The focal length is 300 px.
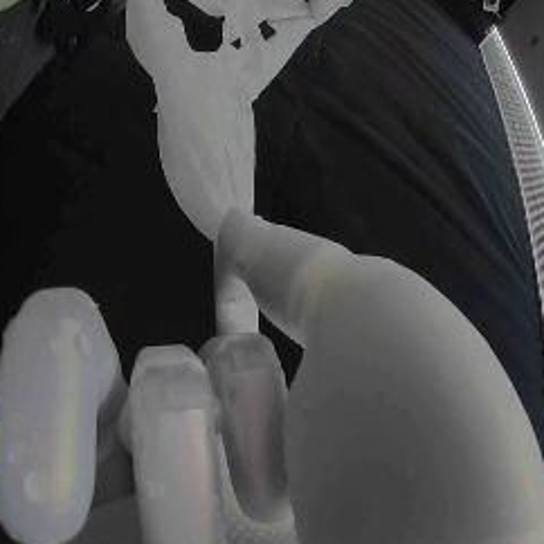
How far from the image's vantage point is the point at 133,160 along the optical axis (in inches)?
21.93

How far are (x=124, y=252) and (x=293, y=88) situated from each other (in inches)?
23.76

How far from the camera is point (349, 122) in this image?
0.882 meters

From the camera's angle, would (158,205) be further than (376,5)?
No

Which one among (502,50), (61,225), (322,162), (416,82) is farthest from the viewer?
(502,50)

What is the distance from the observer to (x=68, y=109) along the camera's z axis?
0.533 m

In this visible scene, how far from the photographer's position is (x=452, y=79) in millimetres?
1335

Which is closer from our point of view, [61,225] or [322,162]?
[61,225]

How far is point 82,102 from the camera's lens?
0.548 metres

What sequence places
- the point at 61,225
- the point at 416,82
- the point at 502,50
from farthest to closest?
1. the point at 502,50
2. the point at 416,82
3. the point at 61,225

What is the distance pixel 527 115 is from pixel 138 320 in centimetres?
209.6

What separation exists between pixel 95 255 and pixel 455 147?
1.306m

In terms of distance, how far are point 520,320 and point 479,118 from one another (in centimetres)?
91.5

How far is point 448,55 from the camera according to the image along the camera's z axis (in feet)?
4.683

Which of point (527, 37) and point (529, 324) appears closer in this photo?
point (529, 324)

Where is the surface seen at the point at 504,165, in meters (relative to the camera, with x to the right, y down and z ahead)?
(1.232, -0.503, 1.312)

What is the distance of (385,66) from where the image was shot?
1.071 m

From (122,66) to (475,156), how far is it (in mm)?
1384

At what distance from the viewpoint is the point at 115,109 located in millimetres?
573

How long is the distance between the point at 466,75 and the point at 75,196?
77.20 inches

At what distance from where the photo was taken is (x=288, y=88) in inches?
32.52

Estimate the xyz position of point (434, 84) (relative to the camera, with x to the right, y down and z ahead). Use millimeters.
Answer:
(741, -731, 1214)

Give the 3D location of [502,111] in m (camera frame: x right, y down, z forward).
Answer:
(1.454, -0.889, 1.530)
